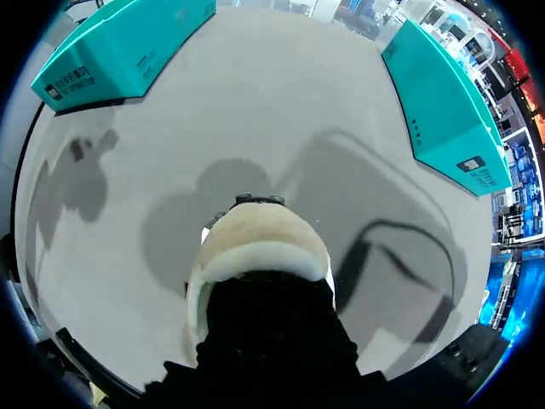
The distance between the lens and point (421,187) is 21.1 cm.
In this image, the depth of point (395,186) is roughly 20.1 cm.
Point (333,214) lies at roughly 18.0 cm from the camera.
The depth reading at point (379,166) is 20.2 cm.
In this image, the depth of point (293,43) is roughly 23.1 cm.
